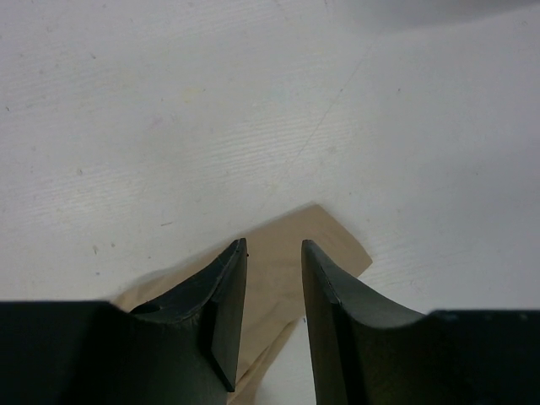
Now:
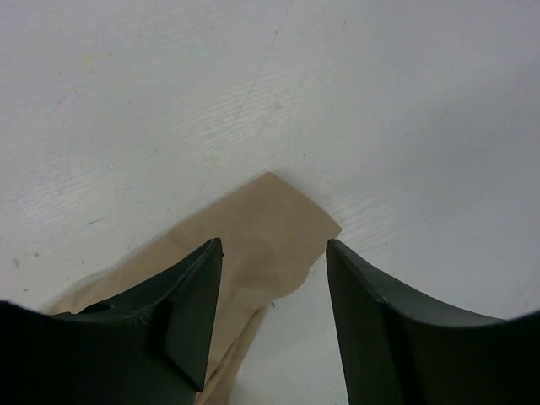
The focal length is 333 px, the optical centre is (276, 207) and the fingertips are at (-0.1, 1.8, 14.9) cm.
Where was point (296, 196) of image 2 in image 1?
[338, 227]
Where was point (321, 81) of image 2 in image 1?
[372, 134]
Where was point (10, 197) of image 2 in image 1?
[101, 194]
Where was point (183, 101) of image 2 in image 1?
[256, 135]
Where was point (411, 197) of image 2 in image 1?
[438, 243]
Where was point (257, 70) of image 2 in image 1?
[321, 118]
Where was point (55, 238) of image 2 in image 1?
[130, 233]
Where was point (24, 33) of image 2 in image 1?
[141, 66]
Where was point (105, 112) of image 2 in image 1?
[191, 135]
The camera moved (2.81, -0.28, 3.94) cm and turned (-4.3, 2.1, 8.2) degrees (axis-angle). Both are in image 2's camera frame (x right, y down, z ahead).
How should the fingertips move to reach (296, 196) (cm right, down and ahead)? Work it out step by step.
Same point in image 1: (338, 227)
Lens distortion: small
Without the rotation = (338, 227) rotated by (4.3, -2.1, -8.2) degrees = (326, 194)
Shift in x = 326 − 296 = 30 px
Pixels from centre = 326 − 276 = 50 px
Depth = (focal length × move right − pixels from centre × move ahead) / shift = (333 × 2.81 − 50 × 3.94) / 30 = (935.73 − 197) / 30 = 738.73 / 30 = 24.6 cm
Right of the camera = (x − centre x) × depth / focal length = (296 − 276) × 24.6 / 333 = 1.5 cm
Down from the camera = (y − centre y) × depth / focal length = (196 − 207) × 24.6 / 333 = -0.8 cm
From the fingertips = (right, down, depth) − fingertips = (1.5, -0.8, 24.6) − (-0.1, 1.8, 14.9) = (1.6, -2.6, 9.7) cm
Would the fingertips close on that exact spot? no
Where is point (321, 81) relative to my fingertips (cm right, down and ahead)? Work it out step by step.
Same point in image 1: (372, 134)
Lens distortion: small
Without the rotation = (372, 134) rotated by (4.3, -2.1, -8.2) degrees = (348, 96)
Shift in x = 348 − 321 = 27 px
Pixels from centre = 348 − 276 = 72 px
Depth = (focal length × move right − pixels from centre × move ahead) / shift = (333 × 2.81 − 72 × 3.94) / 27 = (935.73 − 283.68) / 27 = 652.05 / 27 = 24.1 cm
Right of the camera = (x − centre x) × depth / focal length = (321 − 276) × 24.1 / 333 = 3.3 cm
Down from the camera = (y − centre y) × depth / focal length = (81 − 207) × 24.1 / 333 = -9.1 cm
From the fingertips = (right, down, depth) − fingertips = (3.3, -9.1, 24.1) − (-0.1, 1.8, 14.9) = (3.4, -10.9, 9.2) cm
Would the fingertips close on that exact spot? no
